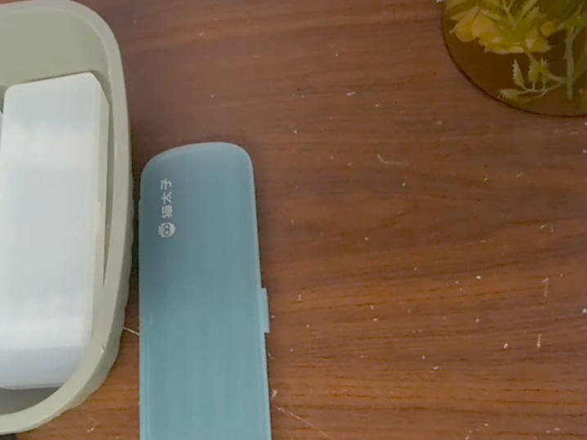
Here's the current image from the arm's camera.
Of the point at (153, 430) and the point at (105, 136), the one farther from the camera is the point at (105, 136).
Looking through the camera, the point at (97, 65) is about 370 millimeters away.
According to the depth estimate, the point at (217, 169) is 362 millimeters from the camera.
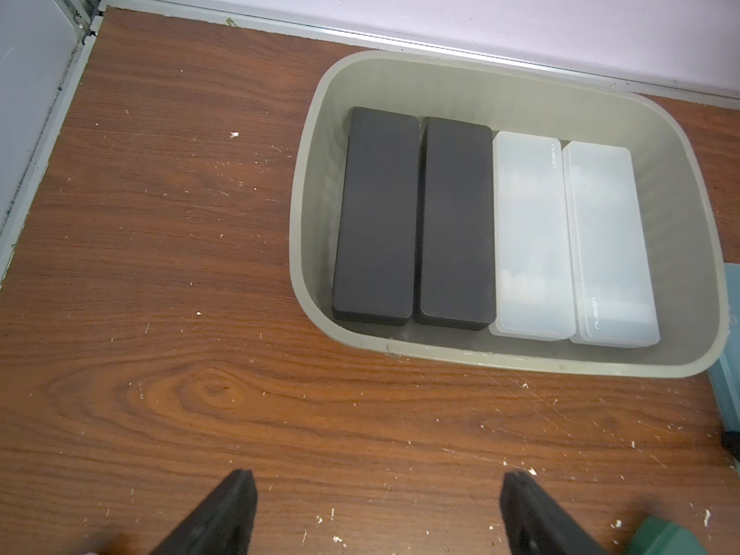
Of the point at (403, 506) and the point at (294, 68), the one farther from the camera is the point at (294, 68).
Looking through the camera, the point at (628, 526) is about 248 millimeters away.
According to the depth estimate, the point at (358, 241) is 272 millimeters from the camera.
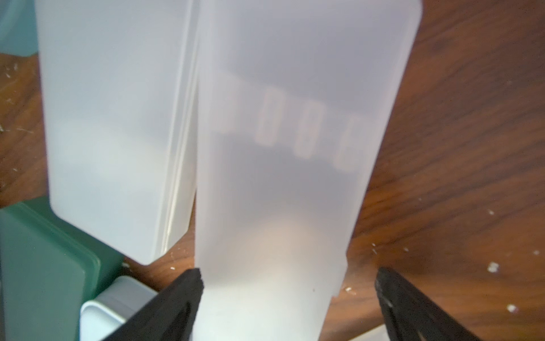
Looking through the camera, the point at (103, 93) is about 84 millimeters away.
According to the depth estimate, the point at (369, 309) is 113 millimeters from the camera.
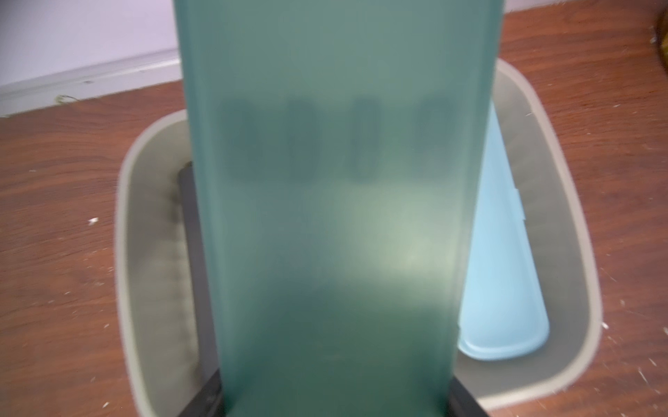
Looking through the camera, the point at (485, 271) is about 188 millimeters away.
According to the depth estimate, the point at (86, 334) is 245 millimeters from the camera.
